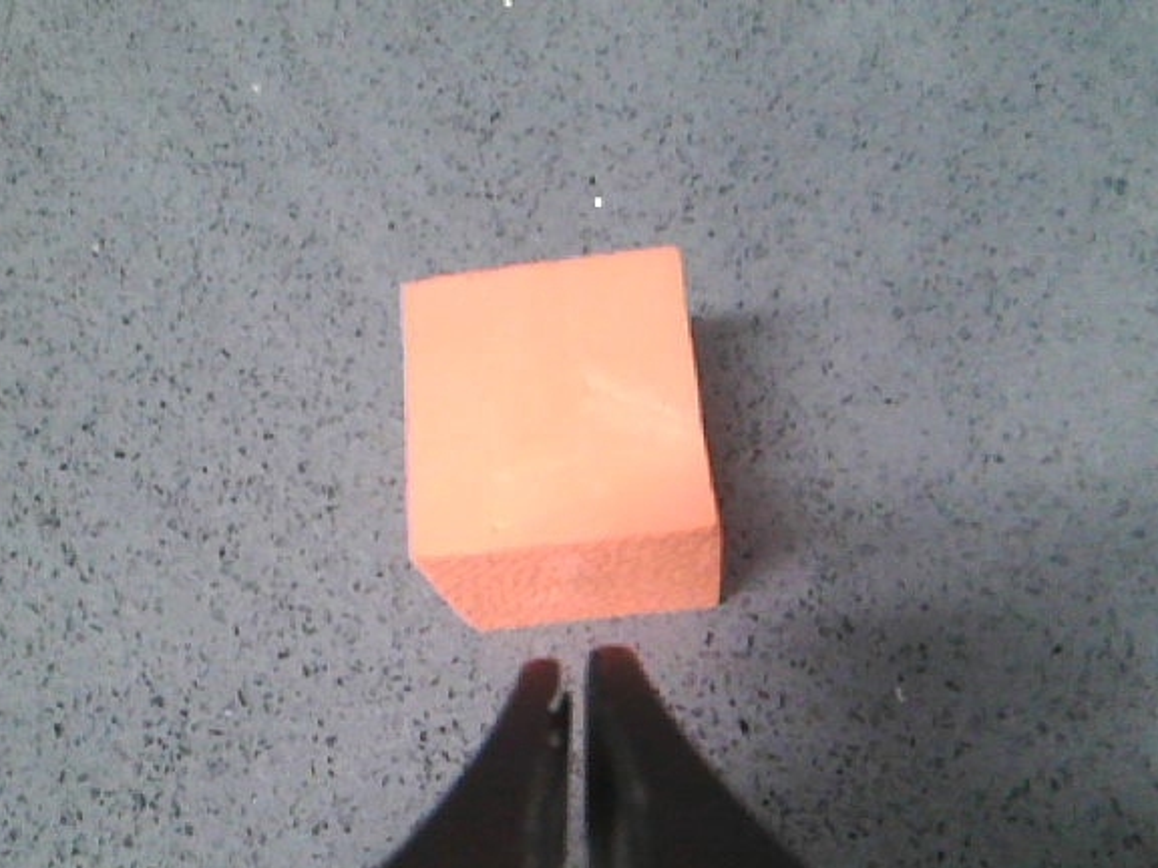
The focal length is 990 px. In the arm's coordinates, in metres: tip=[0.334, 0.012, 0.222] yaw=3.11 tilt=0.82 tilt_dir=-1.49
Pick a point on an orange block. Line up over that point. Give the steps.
Orange block: pixel (563, 503)
Going straight down, the gripper lands at: (661, 829)
Offset right in the image ≈ -0.012 m
Offset up in the image ≈ 0.052 m
Image right, in the arm's axes = (cos(yaw), sin(yaw)) = (cos(3.11), sin(3.11)) = (-1.000, 0.032)
Image up, in the arm's axes = (-sin(yaw), cos(yaw)) = (-0.032, -1.000)
Move = offset right × image right + offset up × image up = -0.012 × (-1.000, 0.032) + 0.052 × (-0.032, -1.000) = (0.010, -0.052) m
Target = tip + move = (0.334, 0.012) + (0.010, -0.052) = (0.344, -0.040) m
Length of the move = √(0.010² + (-0.052)²) = 0.053 m
Already lined up (within 0.02 m)? 0.053 ≥ 0.02, so no
